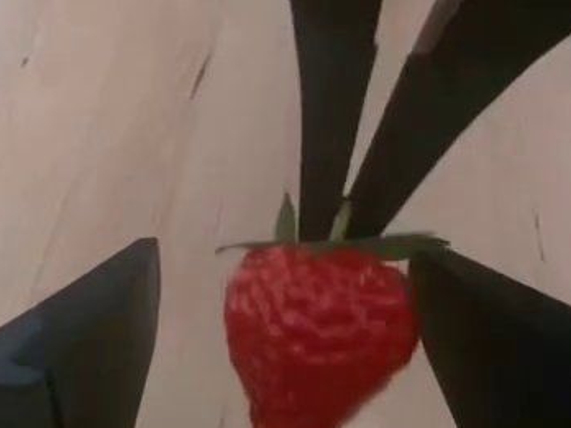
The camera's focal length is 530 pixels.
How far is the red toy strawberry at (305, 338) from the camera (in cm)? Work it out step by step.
Real size: about 3.0 cm
Edges: (225, 317), (404, 365)
Apparent size = sqrt((404 - 225)^2 + (365 - 317)^2) = 185 px
Depth = focal length * real size / apparent size = 530 * 3.0 / 185 = 8.6 cm
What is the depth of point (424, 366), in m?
0.208
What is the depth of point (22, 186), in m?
0.234
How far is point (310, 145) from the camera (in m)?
0.109
